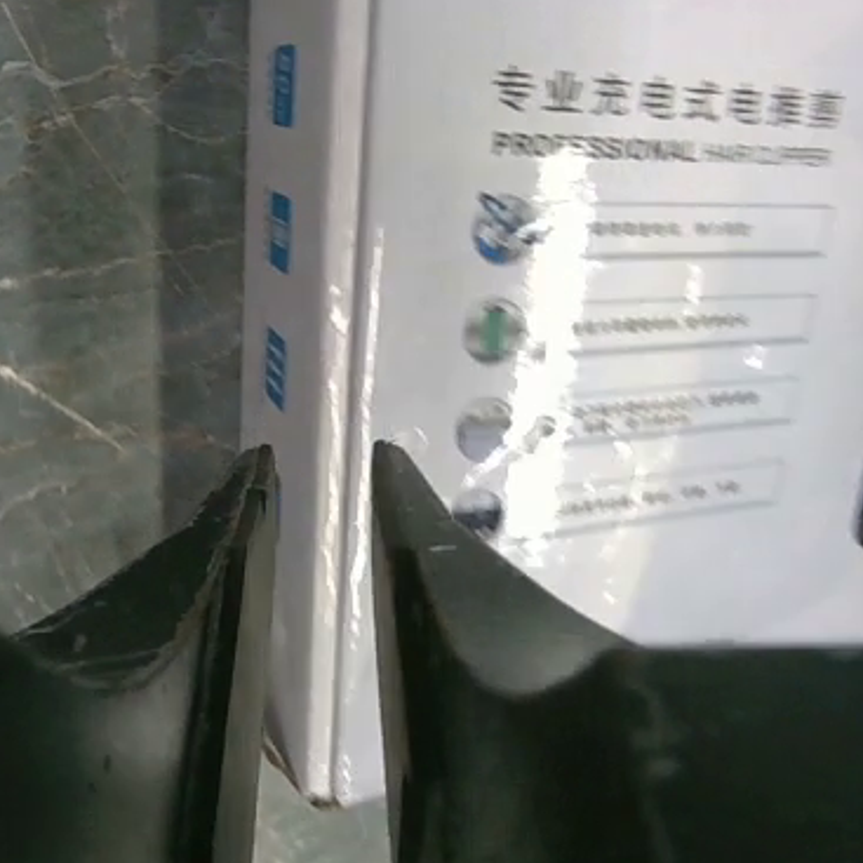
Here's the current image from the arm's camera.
The gap from the gripper tips to the white box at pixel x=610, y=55 is around 9.6 cm.
